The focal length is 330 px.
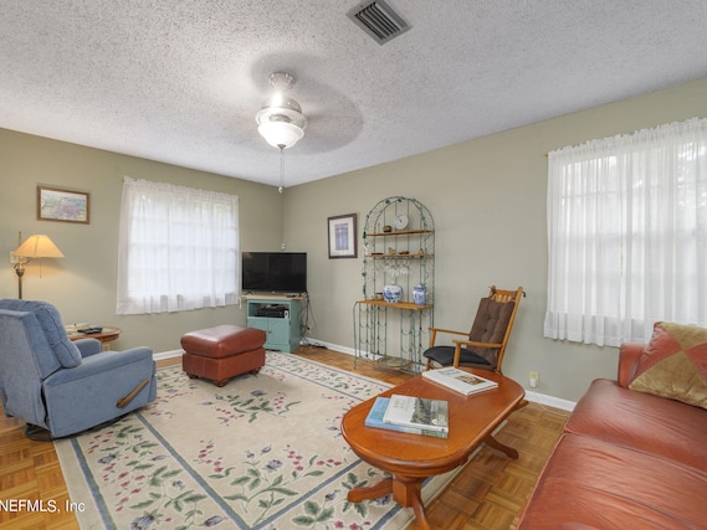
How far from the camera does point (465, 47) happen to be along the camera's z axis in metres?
1.98

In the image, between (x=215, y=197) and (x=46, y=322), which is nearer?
(x=46, y=322)

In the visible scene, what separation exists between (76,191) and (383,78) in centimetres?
348

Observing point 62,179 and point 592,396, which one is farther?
point 62,179

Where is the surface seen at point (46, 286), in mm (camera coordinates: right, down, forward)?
(-3174, 219, 3297)

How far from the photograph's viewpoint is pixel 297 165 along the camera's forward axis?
427 centimetres

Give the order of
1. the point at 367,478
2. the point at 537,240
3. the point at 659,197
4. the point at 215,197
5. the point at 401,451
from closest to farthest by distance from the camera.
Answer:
the point at 401,451
the point at 367,478
the point at 659,197
the point at 537,240
the point at 215,197

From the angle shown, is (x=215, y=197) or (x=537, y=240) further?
(x=215, y=197)

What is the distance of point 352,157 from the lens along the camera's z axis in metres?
3.95

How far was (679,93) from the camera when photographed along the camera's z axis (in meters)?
2.42

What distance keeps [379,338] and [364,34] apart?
10.9 ft

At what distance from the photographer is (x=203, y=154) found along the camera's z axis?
12.5 ft

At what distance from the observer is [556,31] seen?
6.10 feet

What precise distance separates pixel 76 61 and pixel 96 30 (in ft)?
1.43

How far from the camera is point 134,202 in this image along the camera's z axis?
12.7ft

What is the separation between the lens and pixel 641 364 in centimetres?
200

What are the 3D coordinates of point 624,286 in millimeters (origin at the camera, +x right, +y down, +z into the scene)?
(2089, 164, 2583)

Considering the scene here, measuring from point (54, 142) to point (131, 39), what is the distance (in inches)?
93.7

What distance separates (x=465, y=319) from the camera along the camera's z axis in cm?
350

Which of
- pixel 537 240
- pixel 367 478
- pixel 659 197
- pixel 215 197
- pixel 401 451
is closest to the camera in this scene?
pixel 401 451

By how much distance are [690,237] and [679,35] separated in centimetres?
130

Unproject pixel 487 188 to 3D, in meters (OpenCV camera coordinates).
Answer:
(1.35, -0.78, 3.33)

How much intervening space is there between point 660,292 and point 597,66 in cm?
165
